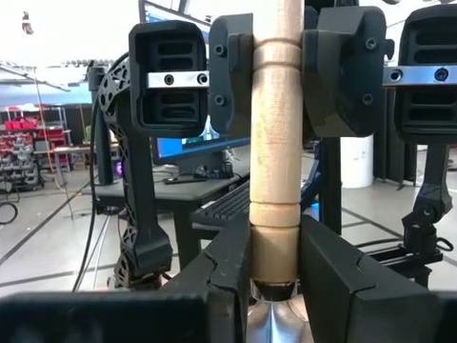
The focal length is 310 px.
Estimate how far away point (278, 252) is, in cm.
9.2
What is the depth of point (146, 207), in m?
0.507
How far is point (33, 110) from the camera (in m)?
4.749
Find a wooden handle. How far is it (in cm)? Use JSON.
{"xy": [273, 95], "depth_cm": 9.2}
